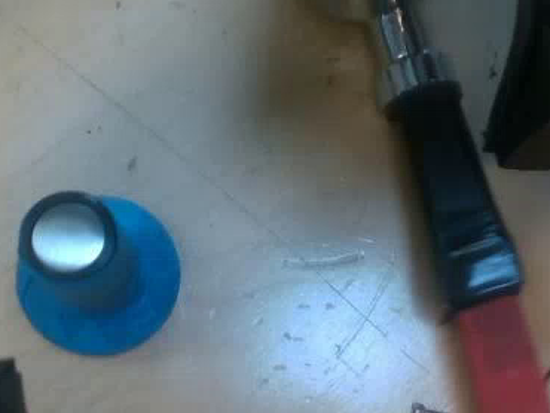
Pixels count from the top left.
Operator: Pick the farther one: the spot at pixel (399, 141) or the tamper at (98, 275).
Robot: The spot at pixel (399, 141)
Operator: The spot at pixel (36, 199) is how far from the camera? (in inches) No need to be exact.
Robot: Around 12 inches
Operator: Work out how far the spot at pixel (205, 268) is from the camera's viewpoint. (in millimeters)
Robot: Around 294 millimeters
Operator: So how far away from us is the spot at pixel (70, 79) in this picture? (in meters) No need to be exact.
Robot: Around 0.30 meters
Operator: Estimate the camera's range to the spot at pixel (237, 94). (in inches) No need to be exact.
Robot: Around 12 inches
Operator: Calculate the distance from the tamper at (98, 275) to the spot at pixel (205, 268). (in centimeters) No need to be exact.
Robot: Around 7 centimeters
